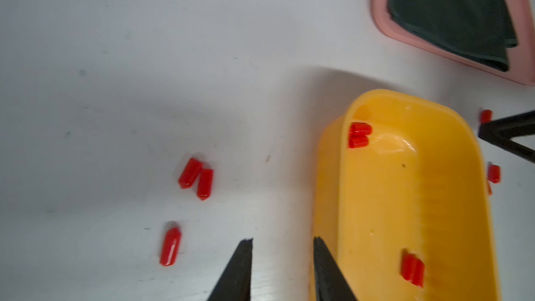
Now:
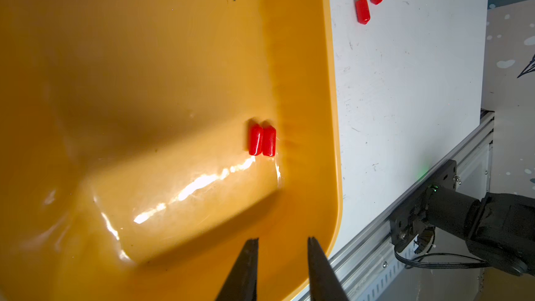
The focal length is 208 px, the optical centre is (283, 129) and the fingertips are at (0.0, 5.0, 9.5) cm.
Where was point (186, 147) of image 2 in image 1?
[365, 254]
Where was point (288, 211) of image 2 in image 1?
out of view
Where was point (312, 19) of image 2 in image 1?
[473, 196]
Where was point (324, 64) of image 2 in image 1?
[485, 228]
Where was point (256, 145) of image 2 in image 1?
[409, 271]
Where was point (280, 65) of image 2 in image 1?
[432, 214]
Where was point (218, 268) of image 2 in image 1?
out of view
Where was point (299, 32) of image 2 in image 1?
[457, 199]
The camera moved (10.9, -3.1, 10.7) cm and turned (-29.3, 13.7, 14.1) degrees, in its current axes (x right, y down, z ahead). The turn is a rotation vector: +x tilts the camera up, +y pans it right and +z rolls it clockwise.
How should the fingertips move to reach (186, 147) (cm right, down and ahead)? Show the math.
Same point in image 1: (365, 254)
Lens distortion: small
Without the rotation = (365, 254) rotated by (29.3, -13.7, -14.1) degrees = (315, 119)
Disparity in x = 315 - 186 = 129 px
Pixels from centre = 315 - 283 = 32 px
Depth = (focal length * move right - pixels from centre * move ahead) / disparity = (208 * 10.9 - 32 * 10.7) / 129 = (2267.2 - 342.4) / 129 = 1924.8 / 129 = 14.9 cm
Right of the camera = (x - centre x) * depth / focal length = (186 - 283) * 14.9 / 208 = -6.9 cm
Down from the camera = (y - centre y) * depth / focal length = (147 - 129) * 14.9 / 208 = 1.3 cm
From the fingertips = (right, down, depth) - fingertips = (-6.9, 1.3, 14.9) - (0.0, 5.0, 9.5) = (-6.9, -3.7, 5.4) cm
Would closing now pinch that exact spot? no
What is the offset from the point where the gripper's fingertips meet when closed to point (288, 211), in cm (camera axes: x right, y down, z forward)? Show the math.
Same point in image 1: out of view, so can't triangulate
Depth by eye ~ 18.5 cm
Right of the camera ~ 0.4 cm
Down from the camera ~ 6.8 cm
From the fingertips = (right, down, depth) - fingertips = (0.4, 6.8, 18.5) - (0.0, 5.0, 9.5) = (0.4, 1.8, 9.0) cm
Would closing now pinch that exact spot? no
